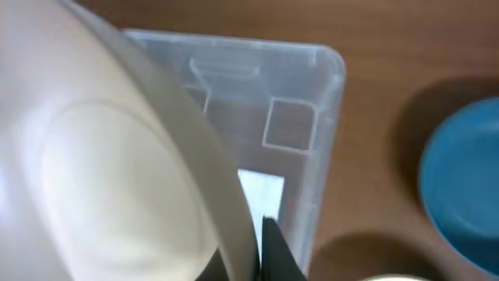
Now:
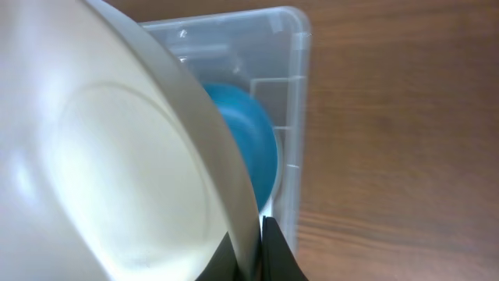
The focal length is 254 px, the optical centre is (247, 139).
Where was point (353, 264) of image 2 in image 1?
out of view
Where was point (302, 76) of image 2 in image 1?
[332, 119]
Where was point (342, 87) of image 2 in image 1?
[370, 136]
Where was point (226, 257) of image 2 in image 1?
on the gripper
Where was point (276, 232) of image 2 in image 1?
on the gripper
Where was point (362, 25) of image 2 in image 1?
[398, 78]
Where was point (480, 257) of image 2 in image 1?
out of view
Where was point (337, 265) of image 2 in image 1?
out of view
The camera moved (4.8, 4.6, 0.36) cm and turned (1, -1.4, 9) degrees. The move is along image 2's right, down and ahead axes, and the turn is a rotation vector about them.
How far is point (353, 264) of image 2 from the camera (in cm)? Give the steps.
In image 1: out of view, so can't triangulate
Depth by eye ≈ 30.5 cm
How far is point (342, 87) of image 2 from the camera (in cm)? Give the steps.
In image 1: (370, 136)
Lens distortion: small
Without the rotation = (370, 136) rotated by (-1, 1.4, -9) degrees = (376, 120)
Shift in x = 376 - 342 = 34 px
Pixels from centre = 376 - 247 = 129 px
Depth = (focal length × move right - pixels from centre × move ahead) / shift = (254 × 4.8 - 129 × 0.36) / 34 = (1219.2 - 46.44) / 34 = 1172.76 / 34 = 34.5 cm
